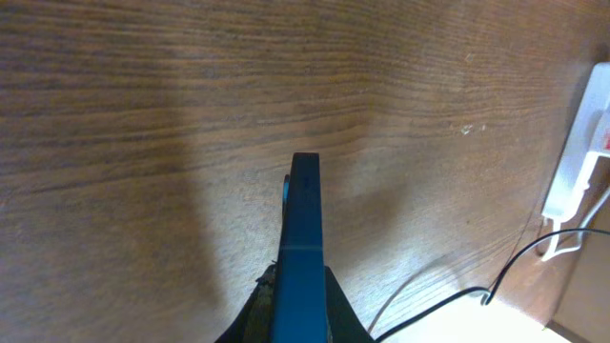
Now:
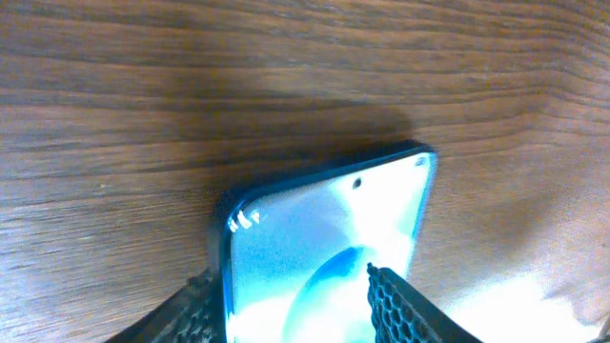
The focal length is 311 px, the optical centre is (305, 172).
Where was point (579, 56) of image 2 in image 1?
[387, 83]
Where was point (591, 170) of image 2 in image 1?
[432, 163]
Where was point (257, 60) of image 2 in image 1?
[121, 106]
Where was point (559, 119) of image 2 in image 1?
[387, 128]
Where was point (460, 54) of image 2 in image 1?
[287, 89]
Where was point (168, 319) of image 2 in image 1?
on the gripper
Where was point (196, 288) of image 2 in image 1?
on the gripper
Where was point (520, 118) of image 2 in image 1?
[354, 129]
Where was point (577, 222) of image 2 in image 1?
[436, 205]
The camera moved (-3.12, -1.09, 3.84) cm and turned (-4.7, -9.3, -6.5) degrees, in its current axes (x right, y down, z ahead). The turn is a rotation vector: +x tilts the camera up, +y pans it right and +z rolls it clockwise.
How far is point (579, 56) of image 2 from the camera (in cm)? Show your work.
Match in image 1: (387, 83)
Lens distortion: small
Corrected for the turn = (387, 83) rotated by (4.7, 9.3, 6.5) degrees = (459, 62)
Parallax in x = 459 - 579 = -120 px
Pixels from centre = 459 - 305 = 154 px
Depth = (focal length * move right - pixels from centre * move ahead) / parallax = (311 * (-3.12) - 154 * 3.84) / (-120) = (-970.32 - 591.36) / (-120) = -1561.68 / (-120) = 13.0 cm
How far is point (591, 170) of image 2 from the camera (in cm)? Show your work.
Match in image 1: (432, 163)
Lens distortion: small
Corrected for the turn = (432, 163) rotated by (4.7, 9.3, 6.5) degrees = (498, 154)
Parallax in x = 498 - 591 = -93 px
Pixels from centre = 498 - 305 = 193 px
Depth = (focal length * move right - pixels from centre * move ahead) / parallax = (311 * (-3.12) - 193 * 3.84) / (-93) = (-970.32 - 741.12) / (-93) = -1711.44 / (-93) = 18.4 cm
